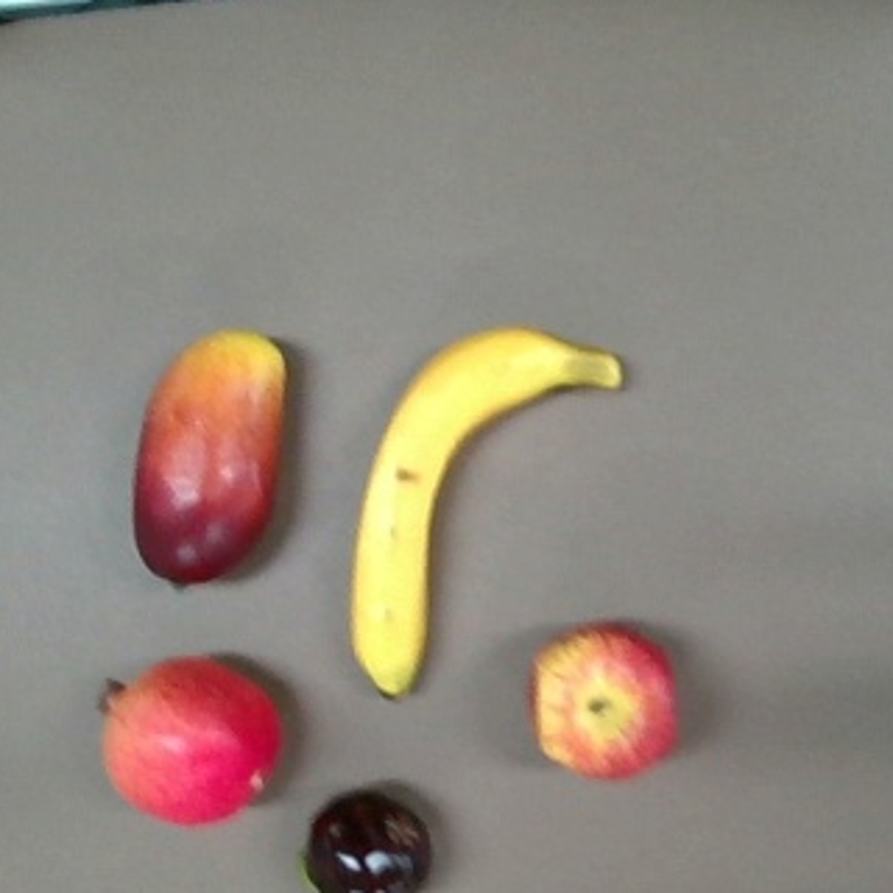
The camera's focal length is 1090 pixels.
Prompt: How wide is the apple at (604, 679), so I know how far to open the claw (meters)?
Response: 0.063 meters.

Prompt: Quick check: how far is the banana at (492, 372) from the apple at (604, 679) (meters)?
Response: 0.147 meters.

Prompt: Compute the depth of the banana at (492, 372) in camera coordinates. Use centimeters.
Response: 49.1 centimeters.

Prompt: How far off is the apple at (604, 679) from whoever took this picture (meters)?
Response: 0.471 meters.

